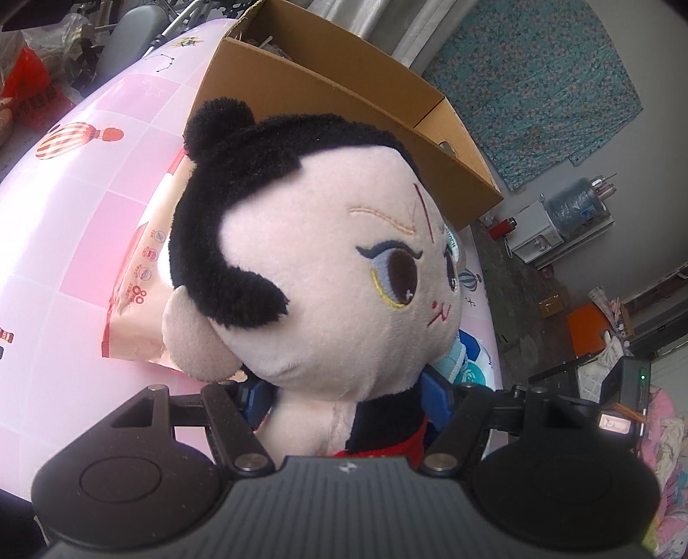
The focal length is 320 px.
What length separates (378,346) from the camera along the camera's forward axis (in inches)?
3.90

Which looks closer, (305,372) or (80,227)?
(305,372)

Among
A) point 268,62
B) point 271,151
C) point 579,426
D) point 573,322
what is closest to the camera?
point 579,426

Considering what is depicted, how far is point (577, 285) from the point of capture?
248.7 cm

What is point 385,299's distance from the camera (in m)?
0.098

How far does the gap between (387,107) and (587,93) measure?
1715mm

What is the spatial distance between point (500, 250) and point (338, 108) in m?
1.998

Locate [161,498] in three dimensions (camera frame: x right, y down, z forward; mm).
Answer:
(-34, 38, 43)

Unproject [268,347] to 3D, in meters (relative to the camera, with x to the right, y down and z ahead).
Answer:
(-0.023, 0.016, 0.092)

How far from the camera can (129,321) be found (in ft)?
0.481

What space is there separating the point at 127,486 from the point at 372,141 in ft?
0.391

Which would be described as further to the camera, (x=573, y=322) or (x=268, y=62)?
(x=573, y=322)

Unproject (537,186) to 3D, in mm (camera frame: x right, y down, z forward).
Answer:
(1335, -748, 1865)

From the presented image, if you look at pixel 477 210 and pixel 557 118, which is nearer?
pixel 477 210

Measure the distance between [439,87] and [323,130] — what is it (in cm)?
174.9

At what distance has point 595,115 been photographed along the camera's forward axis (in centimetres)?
130.5

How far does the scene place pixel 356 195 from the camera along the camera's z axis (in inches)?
3.78

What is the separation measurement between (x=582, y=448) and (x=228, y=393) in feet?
0.347

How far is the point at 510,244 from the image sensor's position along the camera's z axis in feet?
6.867

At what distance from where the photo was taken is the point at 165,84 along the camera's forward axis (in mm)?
287

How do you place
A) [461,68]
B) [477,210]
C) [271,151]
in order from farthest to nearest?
[461,68], [477,210], [271,151]

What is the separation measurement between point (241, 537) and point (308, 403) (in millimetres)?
72

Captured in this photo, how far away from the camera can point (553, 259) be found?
88.17 inches
